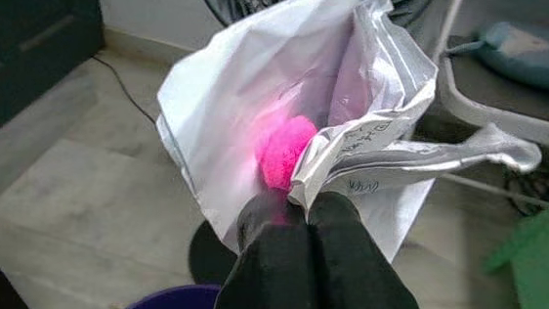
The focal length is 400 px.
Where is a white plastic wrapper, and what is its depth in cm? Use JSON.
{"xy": [322, 57], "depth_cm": 12.8}
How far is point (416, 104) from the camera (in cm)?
10.5
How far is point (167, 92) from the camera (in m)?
0.102
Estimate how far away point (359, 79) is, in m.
0.118
